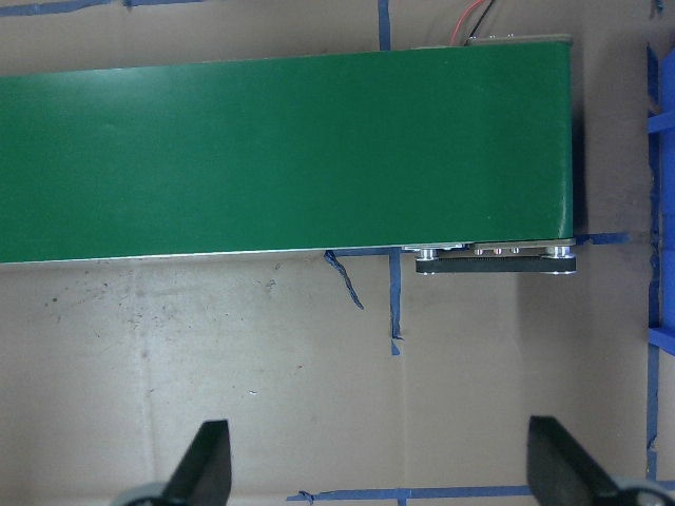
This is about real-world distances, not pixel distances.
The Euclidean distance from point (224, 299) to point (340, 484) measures 21.5 cm.
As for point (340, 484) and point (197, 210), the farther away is point (340, 484).
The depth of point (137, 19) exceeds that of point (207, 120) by 6.4 cm.
